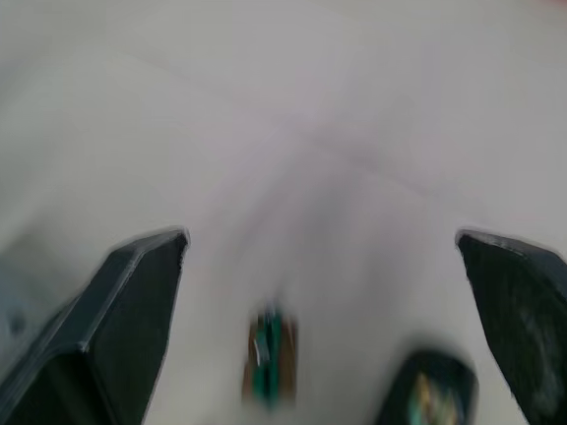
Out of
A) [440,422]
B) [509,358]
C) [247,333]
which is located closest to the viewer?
[509,358]

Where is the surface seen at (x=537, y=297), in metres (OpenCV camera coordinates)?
(0.046, 0.015, 0.066)

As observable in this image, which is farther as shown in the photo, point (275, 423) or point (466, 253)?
point (275, 423)

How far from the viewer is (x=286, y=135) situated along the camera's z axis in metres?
0.26

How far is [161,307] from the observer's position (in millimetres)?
83

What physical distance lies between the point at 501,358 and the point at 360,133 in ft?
0.63

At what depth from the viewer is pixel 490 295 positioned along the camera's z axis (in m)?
0.08

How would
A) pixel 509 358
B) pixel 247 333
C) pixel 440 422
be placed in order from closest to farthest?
pixel 509 358 < pixel 440 422 < pixel 247 333

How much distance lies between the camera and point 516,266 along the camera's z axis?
0.07 meters

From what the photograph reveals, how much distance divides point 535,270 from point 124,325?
0.07 m

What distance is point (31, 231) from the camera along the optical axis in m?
0.25

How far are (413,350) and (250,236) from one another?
0.351 ft

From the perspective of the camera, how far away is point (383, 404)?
17.6cm

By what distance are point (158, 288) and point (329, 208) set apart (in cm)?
16.0

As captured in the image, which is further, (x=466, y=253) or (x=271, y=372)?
(x=271, y=372)

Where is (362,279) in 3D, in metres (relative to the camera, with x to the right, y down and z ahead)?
(0.042, 0.036, 0.204)

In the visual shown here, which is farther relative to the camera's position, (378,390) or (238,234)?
(238,234)

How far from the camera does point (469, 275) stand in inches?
3.70

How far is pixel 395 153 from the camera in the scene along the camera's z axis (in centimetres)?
24.3

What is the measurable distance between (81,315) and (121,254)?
17 millimetres

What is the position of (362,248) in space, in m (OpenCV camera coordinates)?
(0.044, 0.020, 0.213)

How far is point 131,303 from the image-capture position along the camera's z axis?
69 mm

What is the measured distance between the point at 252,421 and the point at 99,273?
144mm
